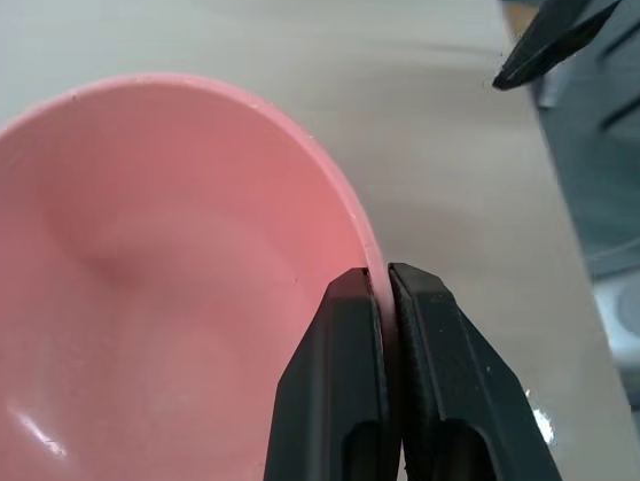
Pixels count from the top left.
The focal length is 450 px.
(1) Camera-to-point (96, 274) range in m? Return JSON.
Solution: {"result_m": 0.146}
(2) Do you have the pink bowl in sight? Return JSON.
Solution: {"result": true}
